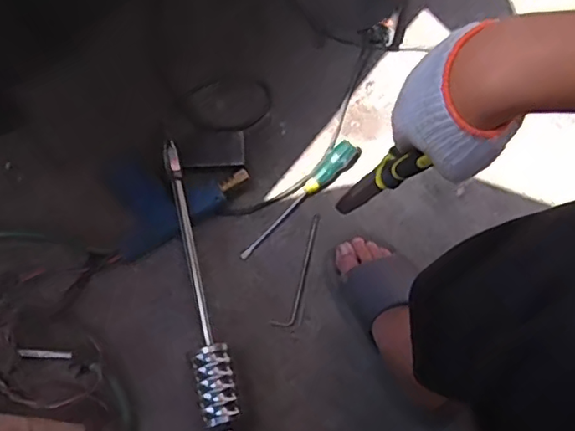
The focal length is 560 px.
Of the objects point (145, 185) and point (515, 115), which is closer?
point (515, 115)

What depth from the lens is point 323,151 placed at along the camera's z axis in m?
0.872

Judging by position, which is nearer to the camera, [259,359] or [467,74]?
[467,74]

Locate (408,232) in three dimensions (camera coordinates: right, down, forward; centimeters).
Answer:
(17.9, 2.5, 83.2)

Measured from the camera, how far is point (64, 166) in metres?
0.850

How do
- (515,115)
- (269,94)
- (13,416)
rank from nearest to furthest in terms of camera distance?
(515,115) < (13,416) < (269,94)

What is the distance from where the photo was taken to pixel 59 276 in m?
0.807

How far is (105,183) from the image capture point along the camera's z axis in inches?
33.00

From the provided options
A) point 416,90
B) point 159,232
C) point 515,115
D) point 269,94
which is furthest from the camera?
point 269,94

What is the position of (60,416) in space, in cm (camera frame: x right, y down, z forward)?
(-29.0, 25.8, 72.3)

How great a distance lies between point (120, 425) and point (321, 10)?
0.754 meters

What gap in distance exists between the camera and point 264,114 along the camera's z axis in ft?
2.923

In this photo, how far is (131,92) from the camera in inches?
34.35

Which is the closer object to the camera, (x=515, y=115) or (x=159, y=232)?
(x=515, y=115)

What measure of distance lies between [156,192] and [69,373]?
0.273 meters

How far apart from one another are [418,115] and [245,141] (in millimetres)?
521

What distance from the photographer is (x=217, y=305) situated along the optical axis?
0.793 m

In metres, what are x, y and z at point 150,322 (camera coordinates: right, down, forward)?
(-0.188, 0.147, 0.776)

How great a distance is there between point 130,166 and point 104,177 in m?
0.041

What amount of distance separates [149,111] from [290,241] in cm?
28.7

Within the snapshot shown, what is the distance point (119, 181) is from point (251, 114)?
0.731ft

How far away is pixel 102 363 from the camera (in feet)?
2.478

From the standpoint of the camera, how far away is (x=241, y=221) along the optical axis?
2.722ft
